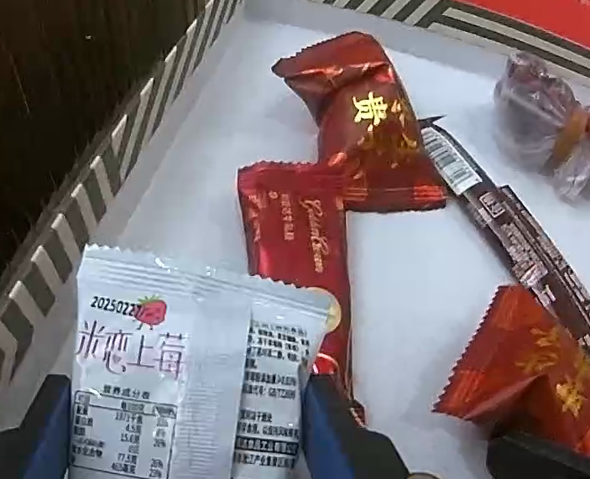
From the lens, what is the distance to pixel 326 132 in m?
0.18

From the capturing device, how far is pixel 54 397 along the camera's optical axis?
0.320 ft

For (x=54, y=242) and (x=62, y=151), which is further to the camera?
(x=62, y=151)

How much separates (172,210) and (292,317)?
0.07 m

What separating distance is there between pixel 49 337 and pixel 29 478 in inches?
2.25

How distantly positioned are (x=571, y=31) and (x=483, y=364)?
0.994 ft

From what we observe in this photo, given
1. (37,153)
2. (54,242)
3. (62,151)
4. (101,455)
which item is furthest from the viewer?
(62,151)

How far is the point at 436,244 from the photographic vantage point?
176mm

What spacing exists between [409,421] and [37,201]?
0.37 meters

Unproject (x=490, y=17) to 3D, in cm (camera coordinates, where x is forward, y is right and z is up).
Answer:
(22.2, 10.0, 10.6)

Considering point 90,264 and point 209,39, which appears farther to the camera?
point 209,39

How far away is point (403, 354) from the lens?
150 mm

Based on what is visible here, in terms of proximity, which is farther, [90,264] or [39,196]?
[39,196]

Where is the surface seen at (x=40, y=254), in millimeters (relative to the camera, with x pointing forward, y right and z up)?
(115, -62, -4)

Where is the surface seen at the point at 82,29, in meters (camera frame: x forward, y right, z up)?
(0.394, -0.177, 0.186)

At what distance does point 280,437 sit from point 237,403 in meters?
0.01

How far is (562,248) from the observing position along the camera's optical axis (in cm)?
18.4

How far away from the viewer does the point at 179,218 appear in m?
0.17

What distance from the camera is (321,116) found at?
184 millimetres

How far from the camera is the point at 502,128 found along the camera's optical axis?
0.642 feet

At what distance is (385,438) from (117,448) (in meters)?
0.06

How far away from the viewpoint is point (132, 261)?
0.392ft

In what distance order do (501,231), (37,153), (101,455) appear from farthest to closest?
(37,153), (501,231), (101,455)
